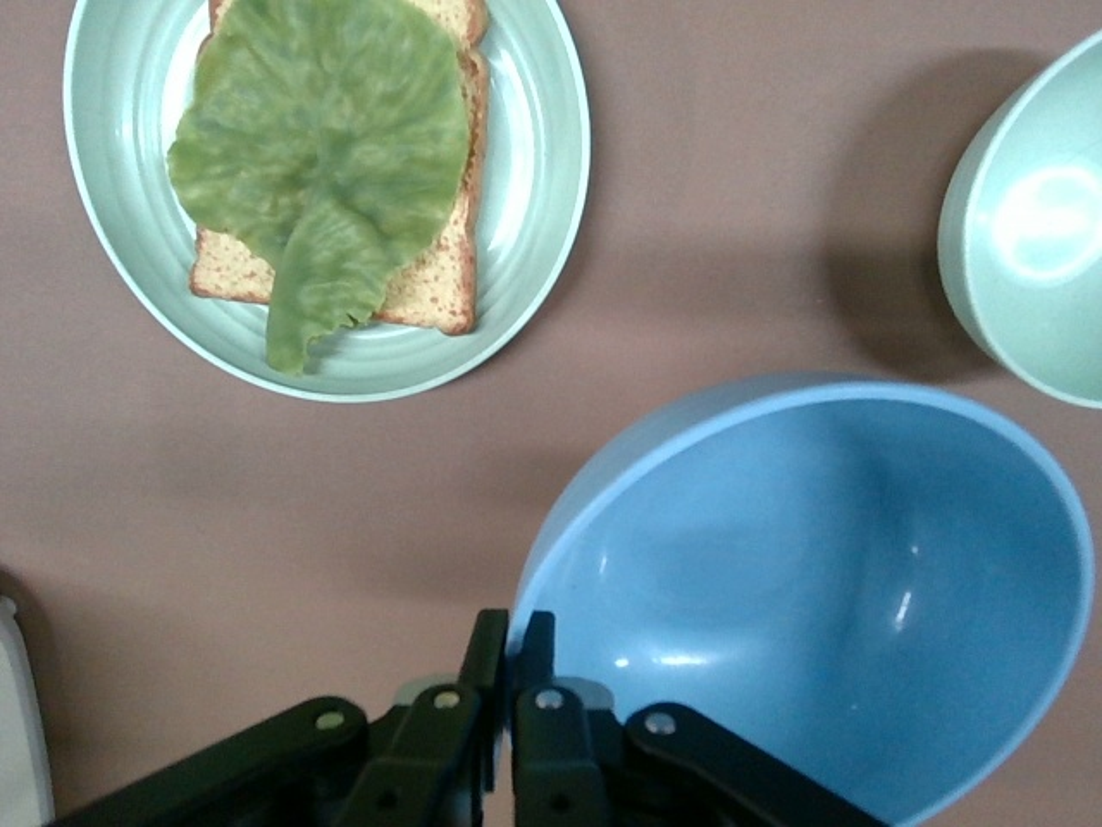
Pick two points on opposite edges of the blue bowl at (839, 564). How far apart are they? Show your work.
Actual size ≈ 12.2 cm
Opposite edges: (577, 475), (1070, 666)
Size in the image = sqrt((1070 - 577)^2 + (666 - 475)^2) = 529 px
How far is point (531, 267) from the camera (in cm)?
27.2
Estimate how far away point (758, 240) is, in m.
0.285
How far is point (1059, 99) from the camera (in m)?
0.246
